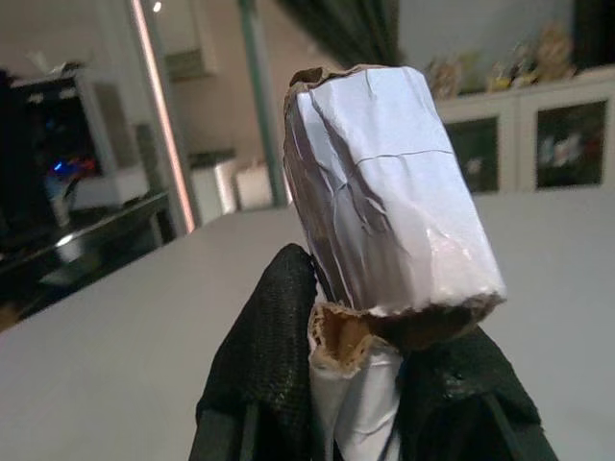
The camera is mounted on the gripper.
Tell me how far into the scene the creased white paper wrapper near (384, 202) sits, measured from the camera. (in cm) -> 6.2 centimetres
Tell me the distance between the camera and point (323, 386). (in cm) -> 5.9 centimetres
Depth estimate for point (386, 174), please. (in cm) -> 6.4 centimetres
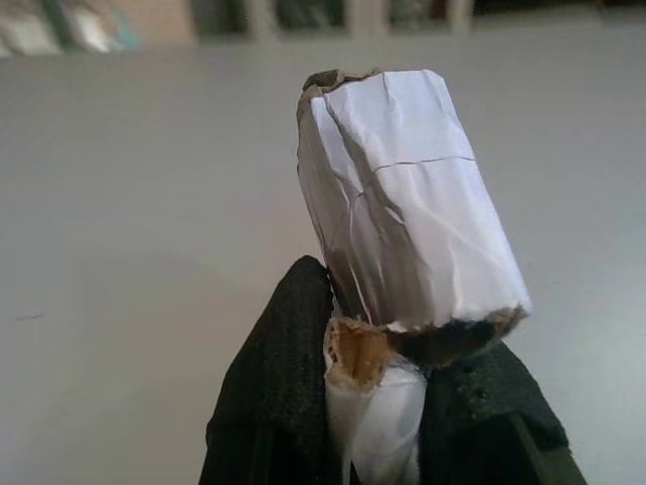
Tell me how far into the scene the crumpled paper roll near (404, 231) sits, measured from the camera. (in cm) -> 6.1 centimetres
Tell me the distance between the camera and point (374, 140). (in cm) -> 6.7 centimetres
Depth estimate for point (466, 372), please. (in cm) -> 6.1 centimetres
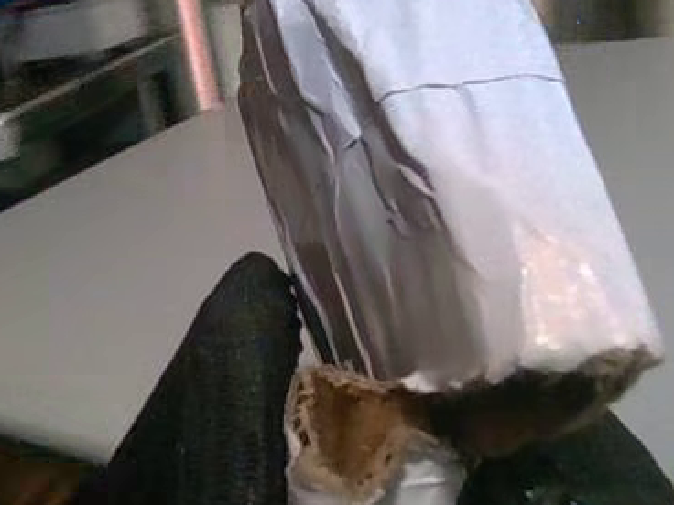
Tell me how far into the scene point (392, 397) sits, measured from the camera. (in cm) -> 6.3 centimetres
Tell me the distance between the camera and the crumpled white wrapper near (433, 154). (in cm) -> 6.3 centimetres
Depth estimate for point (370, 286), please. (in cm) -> 6.8 centimetres
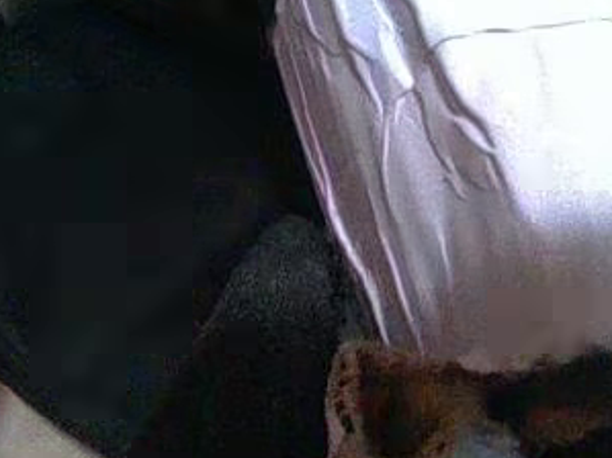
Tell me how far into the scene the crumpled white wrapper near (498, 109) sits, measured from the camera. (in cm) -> 5.9 centimetres
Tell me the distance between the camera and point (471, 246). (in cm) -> 6.1 centimetres
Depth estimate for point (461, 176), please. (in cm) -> 6.1 centimetres
